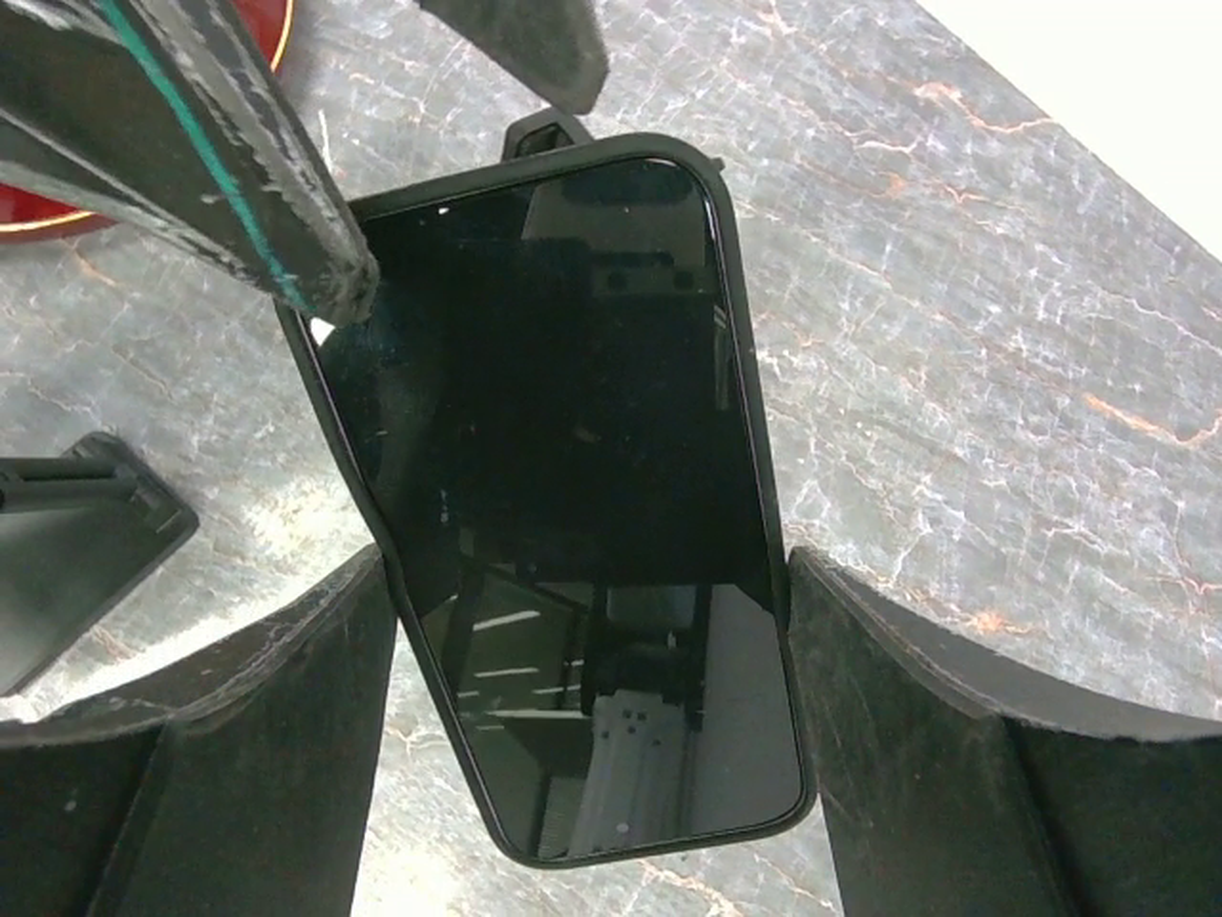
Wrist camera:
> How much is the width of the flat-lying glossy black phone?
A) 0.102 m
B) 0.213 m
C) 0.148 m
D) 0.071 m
D
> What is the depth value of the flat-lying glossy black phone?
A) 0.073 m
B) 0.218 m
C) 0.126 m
C
